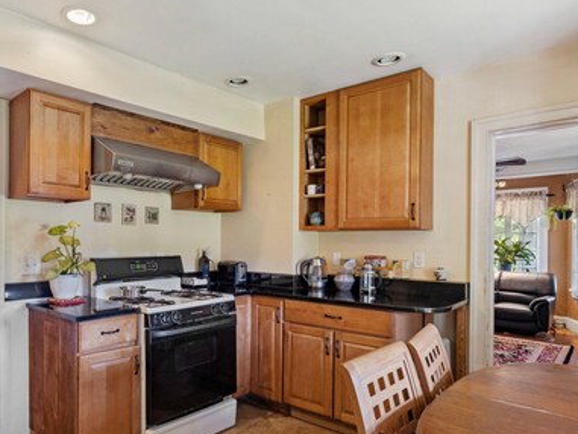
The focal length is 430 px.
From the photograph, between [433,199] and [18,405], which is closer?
[18,405]

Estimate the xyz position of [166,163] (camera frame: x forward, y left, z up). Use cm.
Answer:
(277, 83, 36)

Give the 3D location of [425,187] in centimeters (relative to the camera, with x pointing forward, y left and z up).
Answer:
(312, -89, 19)

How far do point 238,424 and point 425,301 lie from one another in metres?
1.52

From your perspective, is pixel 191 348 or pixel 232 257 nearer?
pixel 191 348

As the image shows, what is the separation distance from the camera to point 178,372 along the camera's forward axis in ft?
8.05

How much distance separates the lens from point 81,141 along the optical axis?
2.43 meters

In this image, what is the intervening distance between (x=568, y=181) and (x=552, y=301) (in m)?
2.08

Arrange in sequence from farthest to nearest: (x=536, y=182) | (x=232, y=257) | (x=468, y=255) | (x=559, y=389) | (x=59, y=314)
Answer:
1. (x=536, y=182)
2. (x=232, y=257)
3. (x=468, y=255)
4. (x=59, y=314)
5. (x=559, y=389)

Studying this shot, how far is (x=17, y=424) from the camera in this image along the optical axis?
2.29 metres

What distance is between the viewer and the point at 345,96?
3302 mm

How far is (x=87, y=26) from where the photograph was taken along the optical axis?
2.16 m

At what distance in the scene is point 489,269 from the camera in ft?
9.96

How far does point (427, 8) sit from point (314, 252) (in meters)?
1.95

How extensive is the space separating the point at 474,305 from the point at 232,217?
193 cm

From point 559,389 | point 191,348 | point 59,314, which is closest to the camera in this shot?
point 559,389

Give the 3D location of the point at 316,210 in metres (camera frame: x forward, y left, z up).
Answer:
(3.61, -0.19, 0.05)

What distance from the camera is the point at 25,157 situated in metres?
2.20

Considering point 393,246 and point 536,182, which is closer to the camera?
point 393,246

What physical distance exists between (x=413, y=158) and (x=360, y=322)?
3.76ft

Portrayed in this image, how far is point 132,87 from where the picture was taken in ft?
8.39

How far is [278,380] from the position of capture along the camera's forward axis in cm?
306

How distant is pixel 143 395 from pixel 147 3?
2074 millimetres
